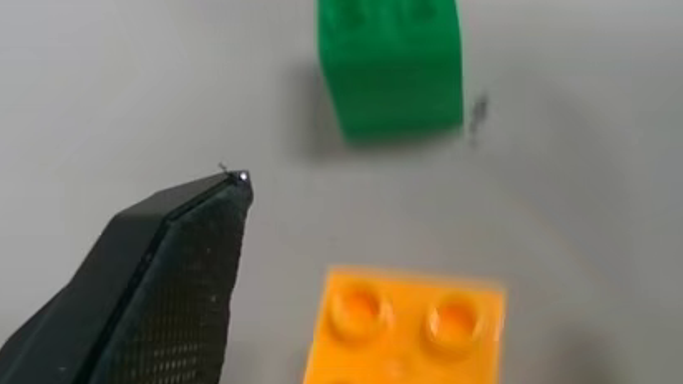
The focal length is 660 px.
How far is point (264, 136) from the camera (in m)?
0.162
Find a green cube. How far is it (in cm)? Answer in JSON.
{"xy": [388, 24], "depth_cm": 13.7}
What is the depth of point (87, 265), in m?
0.068
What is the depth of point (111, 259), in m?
0.069
